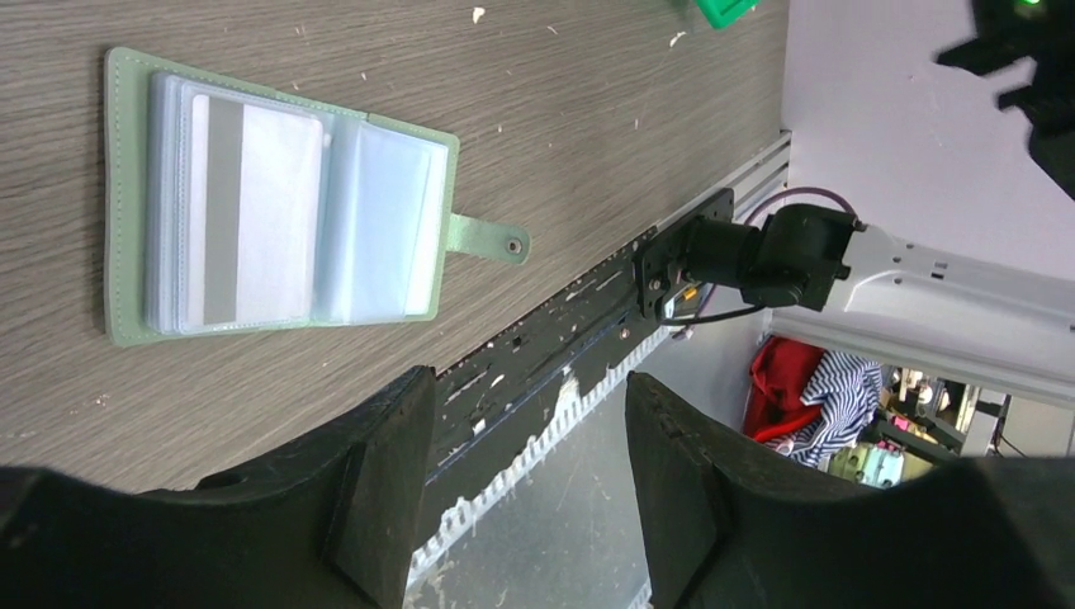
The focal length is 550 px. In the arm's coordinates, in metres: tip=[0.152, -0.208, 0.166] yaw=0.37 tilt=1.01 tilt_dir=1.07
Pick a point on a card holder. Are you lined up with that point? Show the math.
Card holder: pixel (285, 227)
Going straight down, the gripper lands at: (281, 290)
Gap right in the image ≈ 0.005 m
Gap up in the image ≈ 0.027 m
Image right, in the arm's axes = (cos(yaw), sin(yaw)) = (cos(0.37), sin(0.37)) = (0.932, 0.362)
Image up, in the arm's axes = (-sin(yaw), cos(yaw)) = (-0.362, 0.932)
Move = gap right · image right + gap up · image up = 0.005 · (0.932, 0.362) + 0.027 · (-0.362, 0.932) = (-0.005, 0.027) m
Goal = tip + move = (0.152, -0.208) + (-0.005, 0.027) = (0.147, -0.181) m
Distance to move = √((-0.005)² + 0.027²) = 0.027 m
Lined up (within 0.02 m)? 0.027 ≥ 0.02, so no
